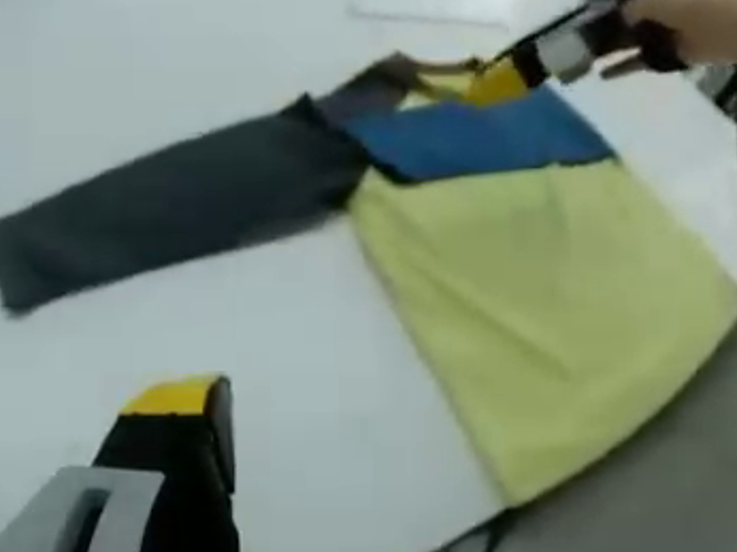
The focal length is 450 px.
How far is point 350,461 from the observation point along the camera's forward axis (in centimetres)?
25.0

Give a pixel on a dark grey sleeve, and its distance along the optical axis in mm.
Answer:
[154,214], 312 mm

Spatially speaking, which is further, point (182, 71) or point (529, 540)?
point (182, 71)

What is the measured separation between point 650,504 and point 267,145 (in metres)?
0.411

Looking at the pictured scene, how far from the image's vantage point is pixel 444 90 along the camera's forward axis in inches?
18.34

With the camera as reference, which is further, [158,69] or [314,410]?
[158,69]

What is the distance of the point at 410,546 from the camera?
0.224 meters

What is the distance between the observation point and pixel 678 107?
25.00 inches

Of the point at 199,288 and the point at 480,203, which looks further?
the point at 480,203

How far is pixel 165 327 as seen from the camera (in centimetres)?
27.2

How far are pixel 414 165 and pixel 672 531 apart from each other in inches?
14.57

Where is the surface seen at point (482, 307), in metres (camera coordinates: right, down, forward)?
(0.082, 0.024, 0.324)

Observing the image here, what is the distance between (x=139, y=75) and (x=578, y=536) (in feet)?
1.769

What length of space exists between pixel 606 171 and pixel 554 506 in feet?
1.239

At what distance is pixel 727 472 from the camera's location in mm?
261

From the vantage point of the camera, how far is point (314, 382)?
0.274m

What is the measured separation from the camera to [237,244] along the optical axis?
316 millimetres

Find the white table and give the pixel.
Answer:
[50, 9]

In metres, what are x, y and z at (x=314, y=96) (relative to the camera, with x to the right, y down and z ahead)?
(-0.060, -0.174, 0.427)
